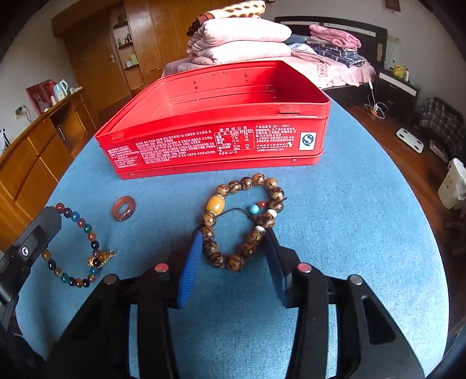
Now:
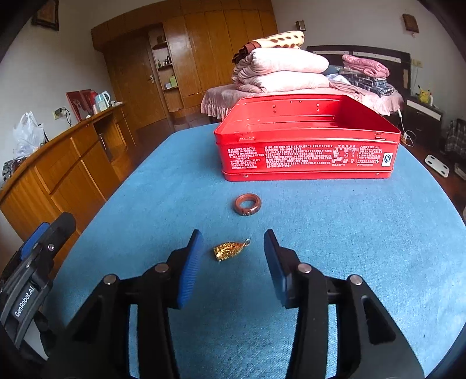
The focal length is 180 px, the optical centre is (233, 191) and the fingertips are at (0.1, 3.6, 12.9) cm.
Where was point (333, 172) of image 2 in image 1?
[224, 162]
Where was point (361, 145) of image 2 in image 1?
[257, 124]
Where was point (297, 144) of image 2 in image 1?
[167, 135]
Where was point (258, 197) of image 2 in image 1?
[133, 200]
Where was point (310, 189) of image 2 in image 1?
[191, 186]
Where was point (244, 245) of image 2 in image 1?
[111, 255]
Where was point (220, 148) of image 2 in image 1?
[104, 150]
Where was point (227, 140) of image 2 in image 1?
[104, 142]
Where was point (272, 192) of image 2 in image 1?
[153, 191]
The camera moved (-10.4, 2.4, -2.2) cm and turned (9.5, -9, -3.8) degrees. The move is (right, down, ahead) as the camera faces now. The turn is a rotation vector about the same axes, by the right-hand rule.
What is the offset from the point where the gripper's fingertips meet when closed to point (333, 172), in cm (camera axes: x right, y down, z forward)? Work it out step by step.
Match in image 1: (224, 162)
Lens distortion: too large to triangulate
Estimated depth ≈ 19.5 cm
Right of the camera ≈ 12.4 cm
Down from the camera ≈ -2.3 cm
From the fingertips = (right, down, depth) - fingertips = (12.4, -2.3, 19.5) - (0.1, 3.6, 12.9) = (12.3, -5.9, 6.6) cm
Between the fingers? no
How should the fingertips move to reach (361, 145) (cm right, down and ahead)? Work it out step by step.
Match in image 1: (257, 124)
Lens distortion: too large to triangulate
Estimated depth ≈ 16.3 cm
Right of the camera ≈ 14.8 cm
Down from the camera ≈ -5.3 cm
From the fingertips = (right, down, depth) - fingertips = (14.8, -5.3, 16.3) - (0.1, 3.6, 12.9) = (14.7, -8.9, 3.4) cm
Between the fingers? no
